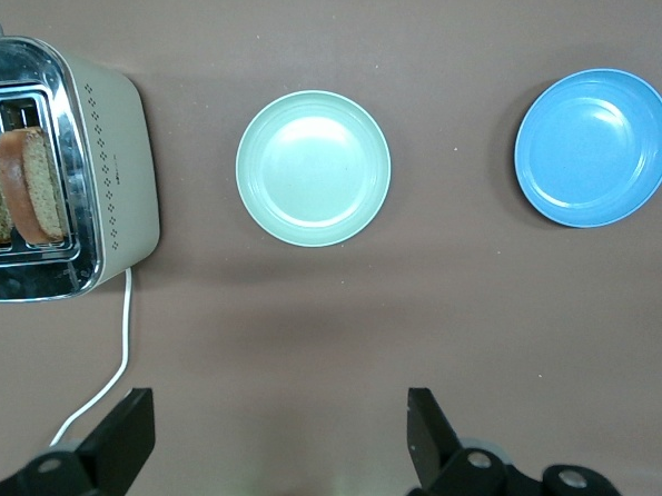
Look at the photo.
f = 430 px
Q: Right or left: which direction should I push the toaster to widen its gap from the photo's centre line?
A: Left
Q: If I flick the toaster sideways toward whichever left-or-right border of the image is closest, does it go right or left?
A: Left
